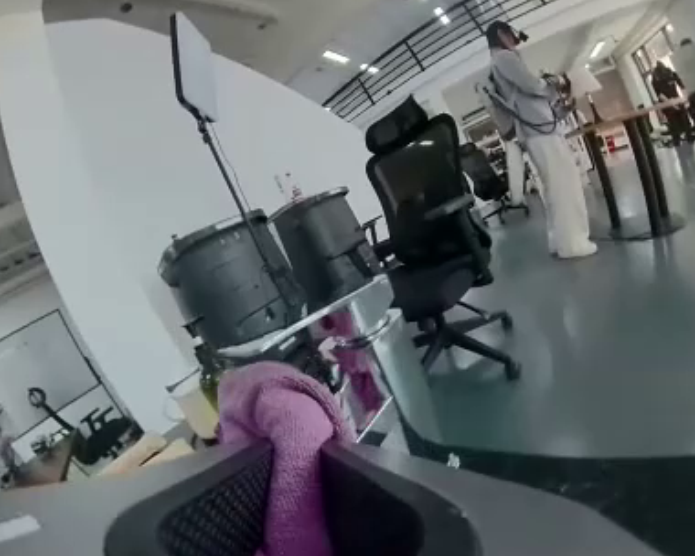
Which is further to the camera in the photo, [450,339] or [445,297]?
[450,339]

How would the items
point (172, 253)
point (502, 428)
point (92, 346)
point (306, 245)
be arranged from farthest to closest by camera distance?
point (306, 245), point (172, 253), point (502, 428), point (92, 346)

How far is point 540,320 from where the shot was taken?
123.5cm

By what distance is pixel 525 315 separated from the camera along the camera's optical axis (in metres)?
1.334

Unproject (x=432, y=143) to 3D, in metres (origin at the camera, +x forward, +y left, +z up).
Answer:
(1.135, -0.370, 0.569)

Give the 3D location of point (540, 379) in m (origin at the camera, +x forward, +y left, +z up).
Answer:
(0.904, -0.725, -0.350)

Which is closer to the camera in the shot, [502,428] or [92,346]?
[92,346]

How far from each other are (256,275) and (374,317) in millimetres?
1158

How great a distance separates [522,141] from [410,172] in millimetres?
910

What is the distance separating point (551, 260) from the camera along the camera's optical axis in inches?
70.55

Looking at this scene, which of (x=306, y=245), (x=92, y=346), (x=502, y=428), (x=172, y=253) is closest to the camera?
(x=92, y=346)

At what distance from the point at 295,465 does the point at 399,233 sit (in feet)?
4.411

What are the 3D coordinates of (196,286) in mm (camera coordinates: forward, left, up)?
(1089, 656, -26)

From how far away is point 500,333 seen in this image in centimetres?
129.0

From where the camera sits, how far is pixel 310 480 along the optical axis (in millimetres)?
89

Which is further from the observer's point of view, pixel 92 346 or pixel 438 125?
pixel 438 125

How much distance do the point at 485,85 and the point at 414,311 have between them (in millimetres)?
1654

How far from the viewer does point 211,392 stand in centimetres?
30.1

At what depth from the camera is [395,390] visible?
14.7 cm

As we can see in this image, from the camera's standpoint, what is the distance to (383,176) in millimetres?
1363

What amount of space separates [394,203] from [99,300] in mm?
1288

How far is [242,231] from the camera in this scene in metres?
1.213

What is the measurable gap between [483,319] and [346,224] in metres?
1.120
